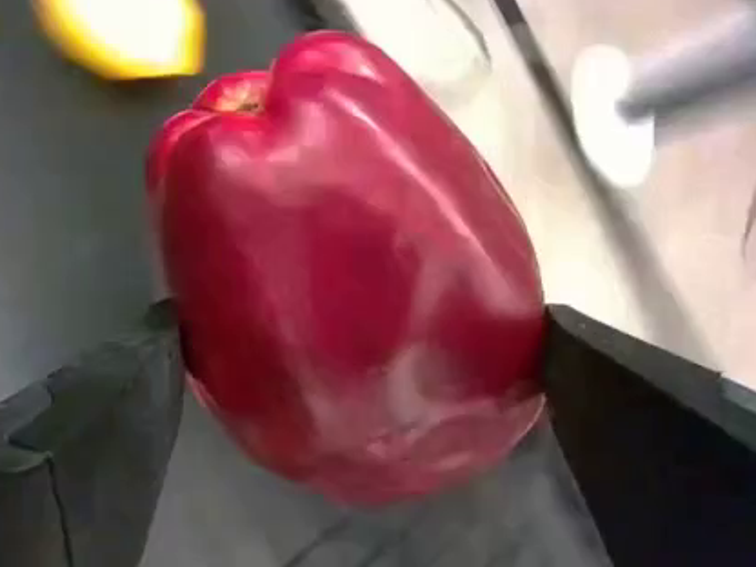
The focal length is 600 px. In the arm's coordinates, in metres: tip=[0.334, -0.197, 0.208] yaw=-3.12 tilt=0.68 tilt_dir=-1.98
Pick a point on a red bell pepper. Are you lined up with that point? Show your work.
Red bell pepper: at (351, 258)
Spot straight below the gripper: (379, 339)
Error right in the picture ≈ -0.012 m
Error up in the picture ≈ 0.010 m
Picture right, in the arm's axes = (cos(yaw), sin(yaw)) = (cos(-3.12), sin(-3.12)) = (-1.000, -0.022)
Picture up, in the arm's axes = (-sin(yaw), cos(yaw)) = (0.022, -1.000)
Move = error right × picture right + error up × picture up = -0.012 × (-1.000, -0.022) + 0.010 × (0.022, -1.000) = (0.012, -0.010) m
Target = tip + move = (0.334, -0.197) + (0.012, -0.010) = (0.346, -0.207) m
Distance to move = √(0.012² + (-0.010)²) = 0.016 m
Lined up (within 0.02 m)? 0.016 < 0.02, so yes
